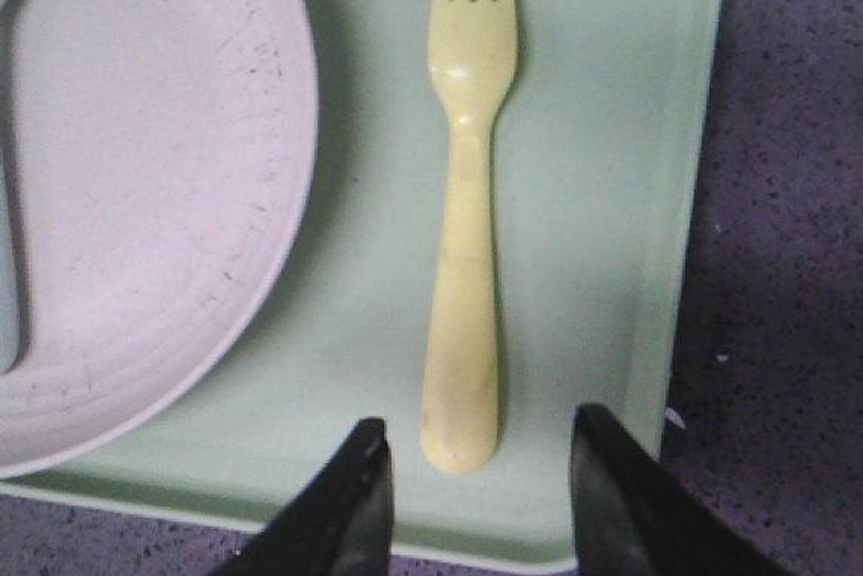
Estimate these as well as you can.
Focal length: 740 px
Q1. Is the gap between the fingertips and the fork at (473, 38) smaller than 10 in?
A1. Yep.

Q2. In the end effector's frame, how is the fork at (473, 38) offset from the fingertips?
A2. Left 0.2 in, then up 2.2 in, then forward 5.1 in.

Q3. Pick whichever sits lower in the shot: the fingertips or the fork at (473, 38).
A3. The fingertips.

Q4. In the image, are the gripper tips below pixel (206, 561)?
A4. Nope.

